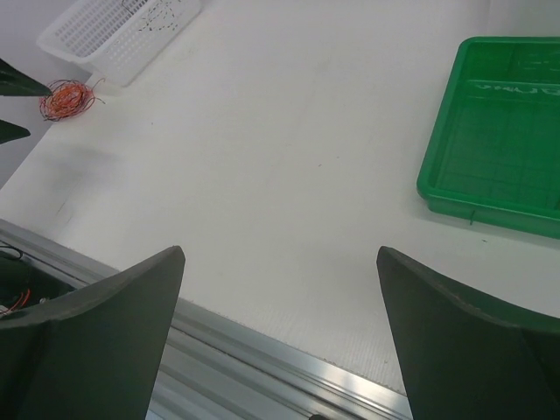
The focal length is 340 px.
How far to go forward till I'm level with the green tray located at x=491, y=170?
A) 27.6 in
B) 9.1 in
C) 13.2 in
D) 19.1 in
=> B
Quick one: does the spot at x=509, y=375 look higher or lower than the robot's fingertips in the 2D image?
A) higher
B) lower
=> B
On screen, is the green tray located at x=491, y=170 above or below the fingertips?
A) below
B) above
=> B
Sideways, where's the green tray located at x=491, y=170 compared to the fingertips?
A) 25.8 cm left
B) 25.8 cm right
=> B
